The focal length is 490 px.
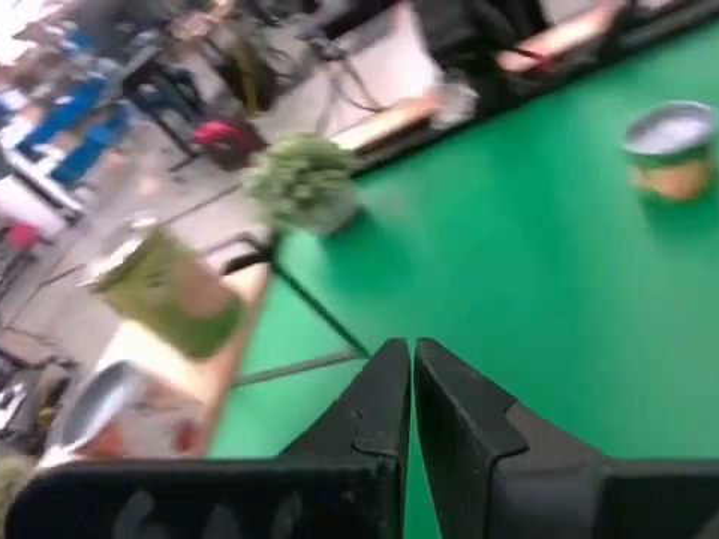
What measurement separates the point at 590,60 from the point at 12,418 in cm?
351.0

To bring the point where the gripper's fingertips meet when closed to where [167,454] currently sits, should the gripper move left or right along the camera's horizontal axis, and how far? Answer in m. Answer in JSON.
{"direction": "left", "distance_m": 0.129}

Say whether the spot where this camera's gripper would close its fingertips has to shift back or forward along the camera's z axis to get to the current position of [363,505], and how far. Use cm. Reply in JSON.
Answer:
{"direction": "back", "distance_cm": 7.4}

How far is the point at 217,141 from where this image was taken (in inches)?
154.54

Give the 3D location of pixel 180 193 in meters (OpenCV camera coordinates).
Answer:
(-1.633, -0.691, 4.458)

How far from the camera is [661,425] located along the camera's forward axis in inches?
12.10

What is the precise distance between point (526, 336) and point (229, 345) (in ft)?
0.799

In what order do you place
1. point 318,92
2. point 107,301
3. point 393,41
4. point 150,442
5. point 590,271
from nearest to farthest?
point 150,442 → point 107,301 → point 590,271 → point 393,41 → point 318,92

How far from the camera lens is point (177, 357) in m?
0.401

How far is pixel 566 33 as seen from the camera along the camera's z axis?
68.7cm

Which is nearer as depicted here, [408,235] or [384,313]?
[384,313]

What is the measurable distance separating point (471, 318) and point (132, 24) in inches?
192.38

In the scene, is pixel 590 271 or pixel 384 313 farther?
pixel 384 313

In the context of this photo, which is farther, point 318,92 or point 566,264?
point 318,92

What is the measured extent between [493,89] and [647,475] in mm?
674

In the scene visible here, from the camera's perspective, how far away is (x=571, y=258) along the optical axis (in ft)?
1.438

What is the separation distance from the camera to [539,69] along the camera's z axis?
646 millimetres

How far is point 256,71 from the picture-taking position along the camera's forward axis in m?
4.643

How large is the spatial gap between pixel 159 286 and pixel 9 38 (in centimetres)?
613.1

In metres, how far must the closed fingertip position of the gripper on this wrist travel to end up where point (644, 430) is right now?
0.280

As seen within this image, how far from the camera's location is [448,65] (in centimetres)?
60.4

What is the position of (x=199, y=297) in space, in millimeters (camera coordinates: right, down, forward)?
(-115, 20, 352)

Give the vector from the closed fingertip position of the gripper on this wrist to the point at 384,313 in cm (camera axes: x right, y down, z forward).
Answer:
(1.5, 2.8, 42.1)

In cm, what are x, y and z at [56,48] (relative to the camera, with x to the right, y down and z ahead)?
(-310.3, -226.2, 498.9)

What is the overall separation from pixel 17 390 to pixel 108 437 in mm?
3605

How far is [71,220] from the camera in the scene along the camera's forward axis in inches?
222.35

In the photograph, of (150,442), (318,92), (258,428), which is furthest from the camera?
(318,92)
